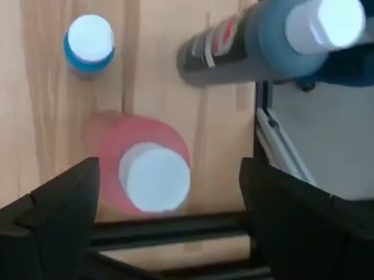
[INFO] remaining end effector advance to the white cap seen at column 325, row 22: 0.05 m.
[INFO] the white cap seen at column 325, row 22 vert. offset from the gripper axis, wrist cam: 0.05 m up.
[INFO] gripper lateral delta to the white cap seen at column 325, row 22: 0.07 m right.
